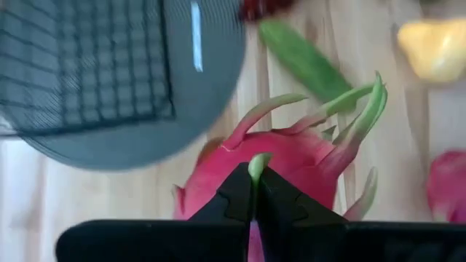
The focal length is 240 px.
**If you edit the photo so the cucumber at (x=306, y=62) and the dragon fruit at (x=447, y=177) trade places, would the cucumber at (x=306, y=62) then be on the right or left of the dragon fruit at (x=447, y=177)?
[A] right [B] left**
[A] right

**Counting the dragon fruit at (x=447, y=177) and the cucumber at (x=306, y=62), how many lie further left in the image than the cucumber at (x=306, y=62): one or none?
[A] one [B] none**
[B] none

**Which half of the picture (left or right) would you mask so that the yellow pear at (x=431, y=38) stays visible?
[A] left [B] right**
[A] left

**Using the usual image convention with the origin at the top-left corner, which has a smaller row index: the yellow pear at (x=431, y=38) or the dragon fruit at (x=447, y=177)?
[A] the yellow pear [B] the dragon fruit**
[A] the yellow pear

